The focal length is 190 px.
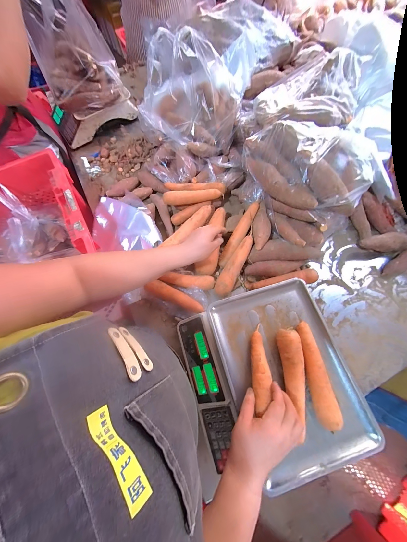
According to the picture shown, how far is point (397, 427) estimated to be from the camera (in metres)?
0.56

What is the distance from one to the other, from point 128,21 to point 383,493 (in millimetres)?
2614

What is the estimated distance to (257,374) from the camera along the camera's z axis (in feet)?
1.17

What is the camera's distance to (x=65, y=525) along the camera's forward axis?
0.12 metres

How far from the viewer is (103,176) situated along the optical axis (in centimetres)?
70.9

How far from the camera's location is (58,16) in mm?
583

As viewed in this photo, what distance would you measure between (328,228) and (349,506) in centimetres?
138.3

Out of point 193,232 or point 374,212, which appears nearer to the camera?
point 193,232

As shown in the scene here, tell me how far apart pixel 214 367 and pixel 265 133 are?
604mm

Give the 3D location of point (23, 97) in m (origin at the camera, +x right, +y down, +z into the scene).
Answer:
(-0.441, -0.426, 0.466)

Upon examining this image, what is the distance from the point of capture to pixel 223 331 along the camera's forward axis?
1.366ft

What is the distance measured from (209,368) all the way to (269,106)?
0.73 meters

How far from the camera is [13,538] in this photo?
0.358 ft

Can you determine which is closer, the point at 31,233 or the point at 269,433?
the point at 269,433

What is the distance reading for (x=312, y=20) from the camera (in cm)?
89.2

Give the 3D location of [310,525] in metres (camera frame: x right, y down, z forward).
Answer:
(0.515, 1.233, 0.918)

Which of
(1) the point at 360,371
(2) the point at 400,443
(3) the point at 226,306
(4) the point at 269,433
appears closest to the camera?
(4) the point at 269,433

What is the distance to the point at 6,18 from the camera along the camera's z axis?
1.805 feet

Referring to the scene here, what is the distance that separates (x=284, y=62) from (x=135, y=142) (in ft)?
2.21

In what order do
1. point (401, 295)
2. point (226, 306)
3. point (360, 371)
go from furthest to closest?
point (401, 295) → point (360, 371) → point (226, 306)

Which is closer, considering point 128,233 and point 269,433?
point 269,433

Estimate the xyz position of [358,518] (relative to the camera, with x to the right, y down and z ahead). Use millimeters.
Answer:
(759, 1216, 932)

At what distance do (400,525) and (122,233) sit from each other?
1727 mm
